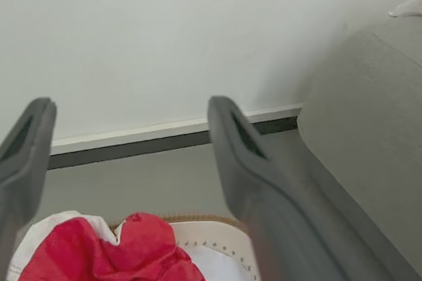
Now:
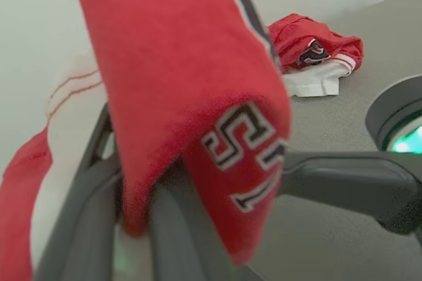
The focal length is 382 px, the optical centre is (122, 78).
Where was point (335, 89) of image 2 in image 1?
out of view
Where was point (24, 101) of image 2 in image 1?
[184, 3]
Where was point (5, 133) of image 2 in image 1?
[156, 31]
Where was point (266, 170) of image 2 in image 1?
moved
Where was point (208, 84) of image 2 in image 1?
moved
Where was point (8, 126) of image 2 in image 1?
[161, 25]
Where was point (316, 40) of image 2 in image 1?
out of view
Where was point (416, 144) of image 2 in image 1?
out of view
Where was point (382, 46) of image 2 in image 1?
out of view
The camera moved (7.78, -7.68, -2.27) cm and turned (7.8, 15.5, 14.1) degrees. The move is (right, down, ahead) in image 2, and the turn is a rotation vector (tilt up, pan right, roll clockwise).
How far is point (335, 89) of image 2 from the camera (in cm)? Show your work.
In image 1: out of view, so can't triangulate
Depth by eye ≈ 56.8 cm
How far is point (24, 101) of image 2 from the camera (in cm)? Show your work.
In image 1: (184, 3)
Lens distortion: small
Without the rotation = (184, 3) rotated by (-7.8, -15.5, -14.1) degrees = (67, 56)
Shift in y = 56 - 101 = -45 px
Pixels from centre = 56 - 78 = -22 px
Depth = (focal length · move down - pixels from centre · move ahead) / shift = (382 · (-7.68) - (-22) · (-2.27)) / (-45) = (-2933.76 - 49.94) / (-45) = -2983.7 / (-45) = 66.3 cm
